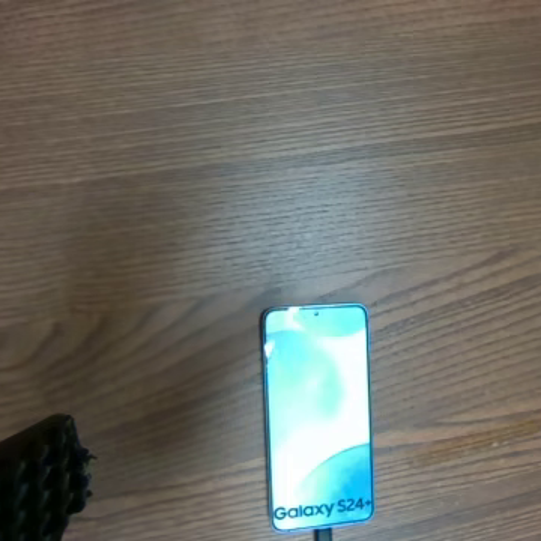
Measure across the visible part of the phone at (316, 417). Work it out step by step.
Actual size ≈ 7.4 cm
Edge pixels: (267, 419), (370, 415)
Size in the image = √((370 - 267)² + (419 - 415)²) = 103 px
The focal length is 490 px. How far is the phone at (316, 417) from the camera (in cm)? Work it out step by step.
Depth = focal length · actual size / size in the image = 490 · 7.4 / 103 = 35.2 cm
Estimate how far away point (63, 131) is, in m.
0.32
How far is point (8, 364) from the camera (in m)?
0.31
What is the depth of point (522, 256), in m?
0.38
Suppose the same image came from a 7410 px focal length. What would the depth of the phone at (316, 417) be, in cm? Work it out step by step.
Depth = focal length · actual size / size in the image = 7410 · 7.4 / 103 = 532.4 cm
